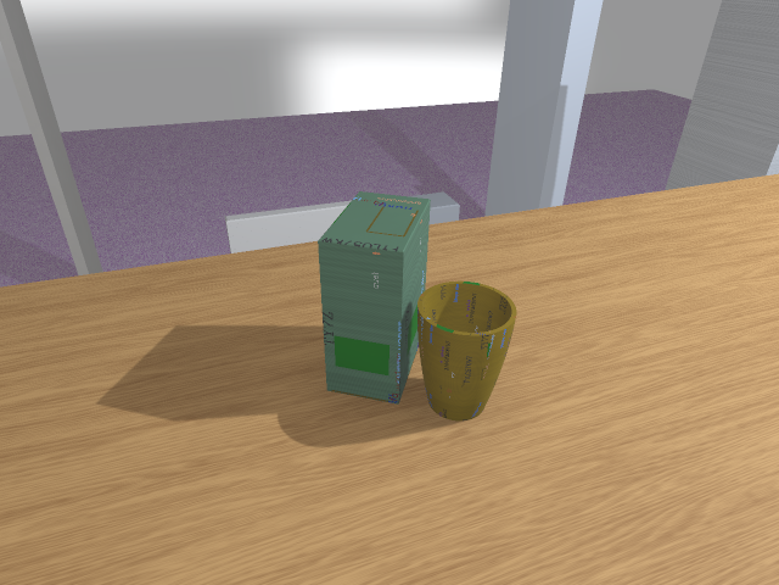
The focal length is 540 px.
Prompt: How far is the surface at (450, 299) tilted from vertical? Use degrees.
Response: 3

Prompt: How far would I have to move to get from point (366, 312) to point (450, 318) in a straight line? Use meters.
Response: 0.077

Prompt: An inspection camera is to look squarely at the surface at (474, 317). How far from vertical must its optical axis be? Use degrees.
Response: 84

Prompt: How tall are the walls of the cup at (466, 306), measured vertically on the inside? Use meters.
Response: 0.089

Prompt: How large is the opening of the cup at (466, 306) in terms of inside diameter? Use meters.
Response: 0.065

